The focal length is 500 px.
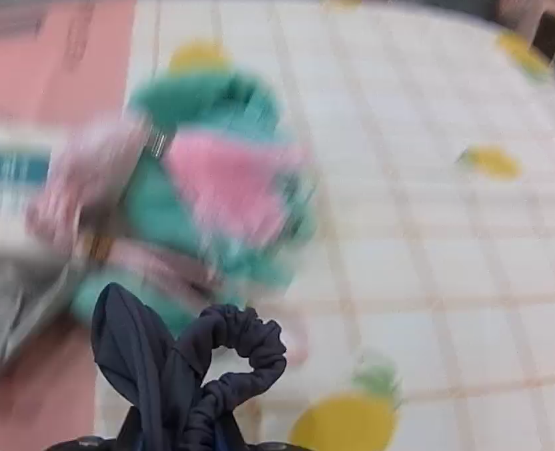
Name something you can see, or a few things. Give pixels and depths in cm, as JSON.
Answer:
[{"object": "navy elasticated cloth garment", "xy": [191, 368], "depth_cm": 12.9}]

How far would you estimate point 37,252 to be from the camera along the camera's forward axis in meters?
0.206

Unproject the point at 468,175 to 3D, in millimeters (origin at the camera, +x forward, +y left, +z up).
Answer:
(322, -130, 37)

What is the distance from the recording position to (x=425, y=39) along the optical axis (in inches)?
17.35

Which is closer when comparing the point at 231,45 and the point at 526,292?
the point at 526,292

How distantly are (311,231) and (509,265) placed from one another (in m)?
0.123

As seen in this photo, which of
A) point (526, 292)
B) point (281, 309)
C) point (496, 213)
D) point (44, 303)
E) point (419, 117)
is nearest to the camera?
point (44, 303)

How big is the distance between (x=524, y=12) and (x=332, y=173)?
1434 mm

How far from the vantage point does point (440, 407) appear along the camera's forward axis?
21.6 cm

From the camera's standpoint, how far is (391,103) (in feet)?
1.191

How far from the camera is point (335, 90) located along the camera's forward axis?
36.4cm

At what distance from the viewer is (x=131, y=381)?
0.129 metres

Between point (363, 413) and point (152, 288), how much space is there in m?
0.109

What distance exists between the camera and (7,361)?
0.171 meters

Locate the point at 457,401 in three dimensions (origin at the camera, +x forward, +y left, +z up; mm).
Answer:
(219, -89, -79)

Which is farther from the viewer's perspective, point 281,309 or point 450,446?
point 281,309

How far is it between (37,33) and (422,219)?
0.346m

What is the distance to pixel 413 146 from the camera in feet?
1.095
